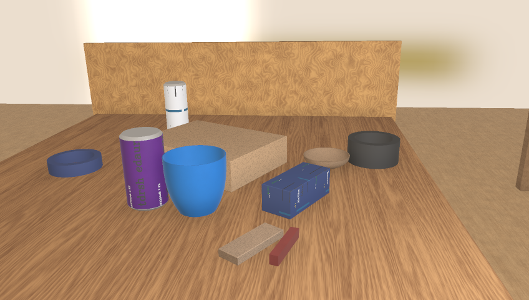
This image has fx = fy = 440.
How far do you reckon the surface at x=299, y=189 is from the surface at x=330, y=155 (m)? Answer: 0.26
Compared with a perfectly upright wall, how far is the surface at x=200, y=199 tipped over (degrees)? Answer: 13
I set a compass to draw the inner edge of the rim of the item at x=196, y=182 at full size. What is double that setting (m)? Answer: 0.10
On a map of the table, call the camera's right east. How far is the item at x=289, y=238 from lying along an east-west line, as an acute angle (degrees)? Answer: 66
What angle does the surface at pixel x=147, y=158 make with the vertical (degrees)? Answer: 0
